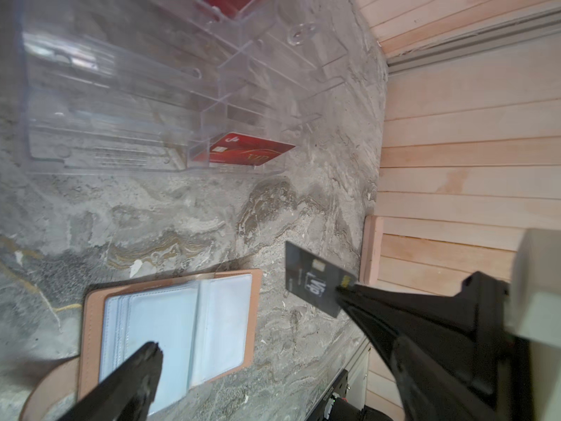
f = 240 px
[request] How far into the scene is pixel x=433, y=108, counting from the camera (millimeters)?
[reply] 642 mm.
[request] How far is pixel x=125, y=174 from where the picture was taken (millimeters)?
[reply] 165 mm.
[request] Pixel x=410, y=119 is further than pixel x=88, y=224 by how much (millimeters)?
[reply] 522 mm.
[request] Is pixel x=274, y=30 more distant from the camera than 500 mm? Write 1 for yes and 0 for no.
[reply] 0
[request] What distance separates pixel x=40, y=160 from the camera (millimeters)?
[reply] 131 mm.
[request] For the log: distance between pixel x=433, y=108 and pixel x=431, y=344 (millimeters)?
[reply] 681 mm.
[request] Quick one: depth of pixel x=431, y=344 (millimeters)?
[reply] 134 mm.
